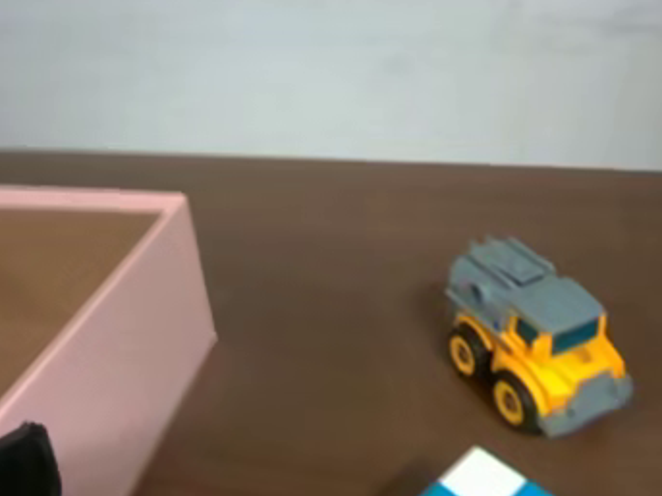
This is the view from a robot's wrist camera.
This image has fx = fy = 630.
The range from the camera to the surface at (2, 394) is 37.7 centimetres.
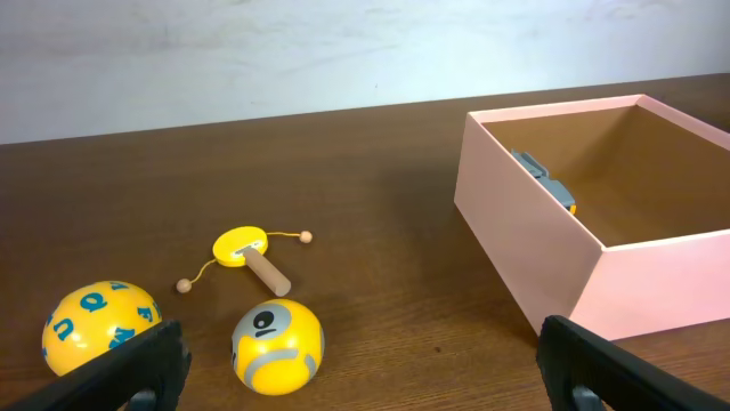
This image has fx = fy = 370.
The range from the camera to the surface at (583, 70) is 66.1 centimetres.
